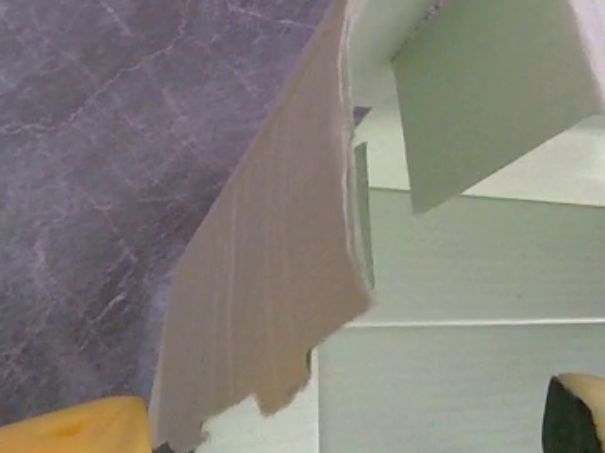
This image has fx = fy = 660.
> Could you work out the distance between the point at x=0, y=450 and the point at x=77, y=155?
A) 2.0 inches B) 1.1 inches C) 6.5 inches D) 3.6 inches
D
> How far into the scene is the point at x=245, y=15, counting from the camera?
A) 7.1 inches B) 13.9 inches
A
> The point at x=77, y=155 — depth?
A) 4.2 inches B) 6.1 inches
B
> how far away is the point at x=245, y=15 from the point at x=102, y=2
A) 2.3 inches B) 1.5 inches
B
> Tell me which of the point at x=102, y=2 and the point at x=0, y=450 sits nearer to the lens.
A) the point at x=0, y=450 B) the point at x=102, y=2
A
